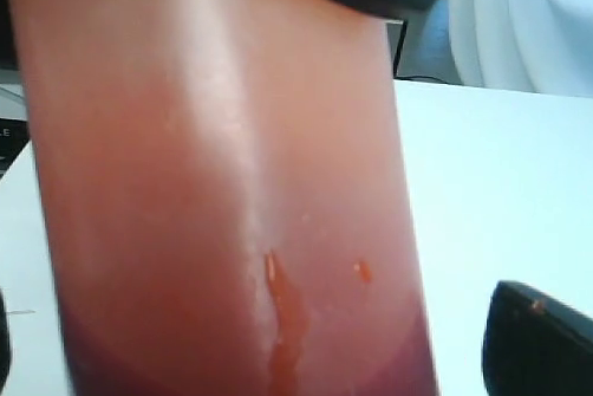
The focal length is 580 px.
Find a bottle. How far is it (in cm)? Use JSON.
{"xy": [212, 102], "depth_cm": 7.9}
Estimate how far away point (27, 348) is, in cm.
10.2
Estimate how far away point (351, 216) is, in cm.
8.6
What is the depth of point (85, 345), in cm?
8.6
